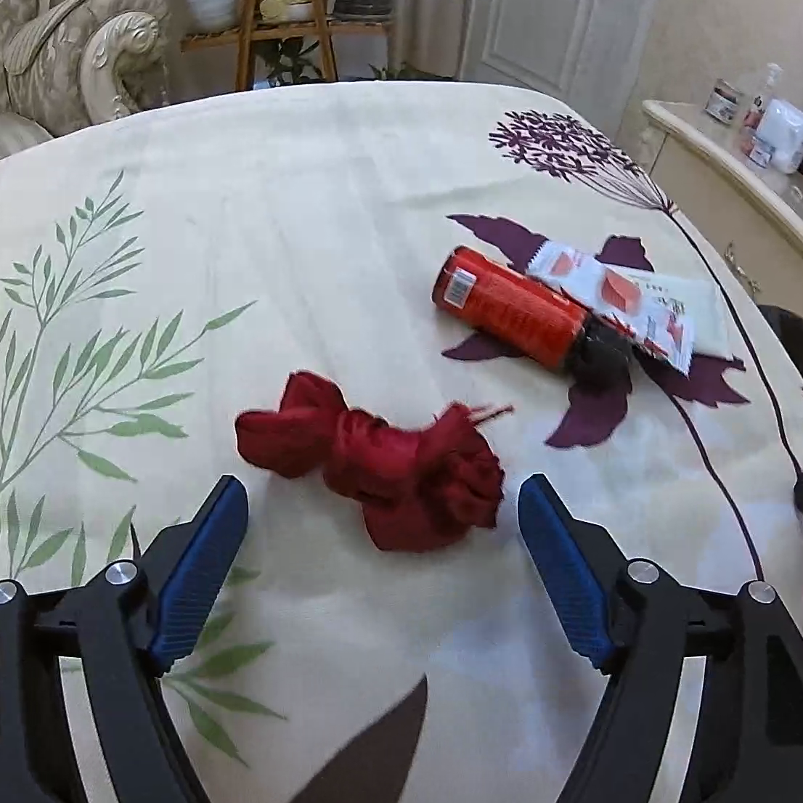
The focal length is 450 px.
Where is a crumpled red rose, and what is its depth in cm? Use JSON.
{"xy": [384, 463], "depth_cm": 9.9}
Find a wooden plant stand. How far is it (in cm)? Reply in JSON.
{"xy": [249, 6], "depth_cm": 83.1}
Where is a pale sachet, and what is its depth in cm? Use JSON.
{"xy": [700, 311], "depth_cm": 15.4}
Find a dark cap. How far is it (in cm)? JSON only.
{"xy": [600, 353], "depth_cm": 13.5}
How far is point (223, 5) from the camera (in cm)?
81.3
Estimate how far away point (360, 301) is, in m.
0.163
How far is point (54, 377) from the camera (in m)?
0.136
